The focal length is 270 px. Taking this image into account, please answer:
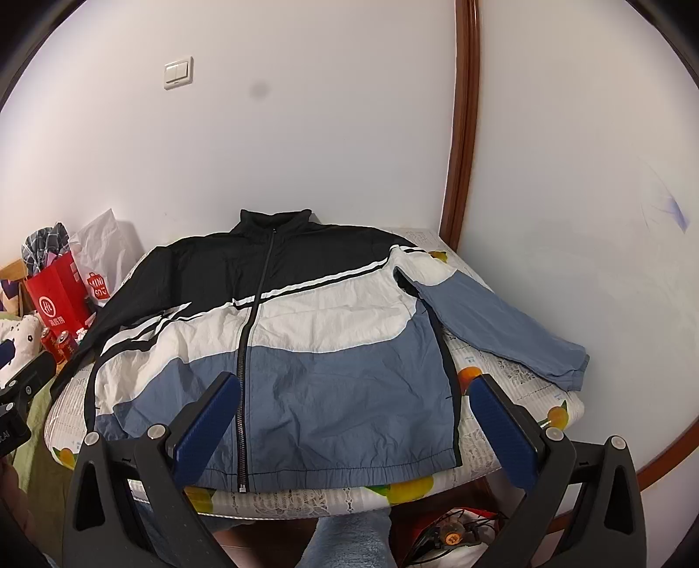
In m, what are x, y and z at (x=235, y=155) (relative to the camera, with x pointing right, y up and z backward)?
(-0.329, 0.376, -0.617)

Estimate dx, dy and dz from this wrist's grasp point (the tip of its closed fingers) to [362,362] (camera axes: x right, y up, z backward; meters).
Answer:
(0.009, -0.063, -0.247)

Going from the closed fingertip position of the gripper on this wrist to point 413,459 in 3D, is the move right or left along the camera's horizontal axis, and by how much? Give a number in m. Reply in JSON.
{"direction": "right", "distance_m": 0.062}

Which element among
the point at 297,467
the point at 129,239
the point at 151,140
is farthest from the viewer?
the point at 129,239

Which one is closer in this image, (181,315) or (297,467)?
(297,467)

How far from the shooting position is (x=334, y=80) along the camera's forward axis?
0.556m

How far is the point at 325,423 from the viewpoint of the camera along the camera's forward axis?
0.282 m

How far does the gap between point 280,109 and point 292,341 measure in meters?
0.595

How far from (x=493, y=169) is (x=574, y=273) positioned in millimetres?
373

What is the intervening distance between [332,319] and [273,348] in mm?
114

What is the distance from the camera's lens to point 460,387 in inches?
13.91

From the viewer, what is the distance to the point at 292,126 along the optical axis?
24.03 inches

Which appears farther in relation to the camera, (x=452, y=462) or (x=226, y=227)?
(x=226, y=227)

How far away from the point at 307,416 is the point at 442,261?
1.684 ft

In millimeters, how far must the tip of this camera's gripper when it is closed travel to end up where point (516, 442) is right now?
82

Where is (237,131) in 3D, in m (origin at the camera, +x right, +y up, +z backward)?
(-0.321, 0.435, -0.582)

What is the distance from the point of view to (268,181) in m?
0.679

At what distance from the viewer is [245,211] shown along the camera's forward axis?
691 millimetres

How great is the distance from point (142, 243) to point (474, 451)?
1003mm

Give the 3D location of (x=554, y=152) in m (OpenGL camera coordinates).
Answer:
(0.436, 0.308, -0.411)

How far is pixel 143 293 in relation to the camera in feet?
1.403

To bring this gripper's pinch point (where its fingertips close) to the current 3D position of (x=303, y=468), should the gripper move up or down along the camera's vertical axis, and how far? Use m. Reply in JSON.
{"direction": "down", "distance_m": 0.148}

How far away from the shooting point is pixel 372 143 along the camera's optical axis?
679 mm

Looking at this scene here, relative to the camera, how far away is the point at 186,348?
341mm

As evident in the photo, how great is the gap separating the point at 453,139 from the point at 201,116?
0.744 metres

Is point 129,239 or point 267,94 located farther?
point 129,239

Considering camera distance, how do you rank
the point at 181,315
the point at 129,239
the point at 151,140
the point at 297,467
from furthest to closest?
the point at 129,239
the point at 151,140
the point at 181,315
the point at 297,467
